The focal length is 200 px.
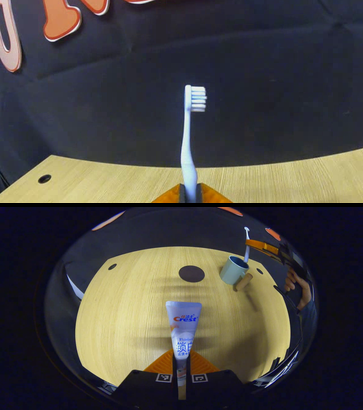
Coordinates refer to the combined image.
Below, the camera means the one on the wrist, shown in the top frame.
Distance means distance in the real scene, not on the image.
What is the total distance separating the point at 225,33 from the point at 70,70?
0.34 m

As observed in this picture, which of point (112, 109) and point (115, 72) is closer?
point (115, 72)

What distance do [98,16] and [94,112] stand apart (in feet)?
0.81

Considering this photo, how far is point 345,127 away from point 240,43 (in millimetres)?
270

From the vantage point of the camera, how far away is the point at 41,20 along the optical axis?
33.3cm

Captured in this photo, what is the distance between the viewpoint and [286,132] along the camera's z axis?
317 millimetres

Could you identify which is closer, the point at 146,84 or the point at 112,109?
the point at 146,84

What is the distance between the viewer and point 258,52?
0.843 feet

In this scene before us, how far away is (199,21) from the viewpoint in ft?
0.84

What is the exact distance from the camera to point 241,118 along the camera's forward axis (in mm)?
328

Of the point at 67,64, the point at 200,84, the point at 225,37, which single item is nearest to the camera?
the point at 225,37

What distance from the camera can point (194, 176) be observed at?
0.14 meters

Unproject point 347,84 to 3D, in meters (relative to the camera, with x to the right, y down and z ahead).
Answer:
(0.266, -0.033, 0.232)

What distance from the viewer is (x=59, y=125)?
0.52m

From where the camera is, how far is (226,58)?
277 millimetres

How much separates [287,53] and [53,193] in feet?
2.20

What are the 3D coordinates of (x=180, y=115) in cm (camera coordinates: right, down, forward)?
(-0.1, 2.9, 36.0)
